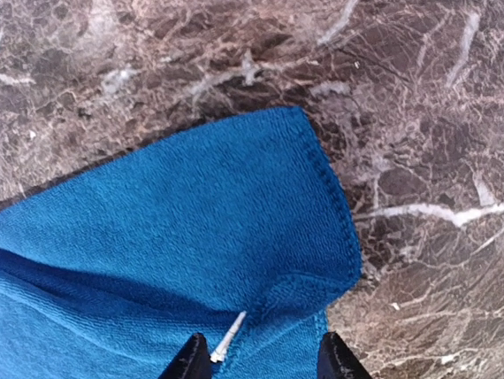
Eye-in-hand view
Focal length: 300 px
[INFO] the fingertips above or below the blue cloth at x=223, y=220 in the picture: below
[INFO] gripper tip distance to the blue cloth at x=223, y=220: 5.0 cm
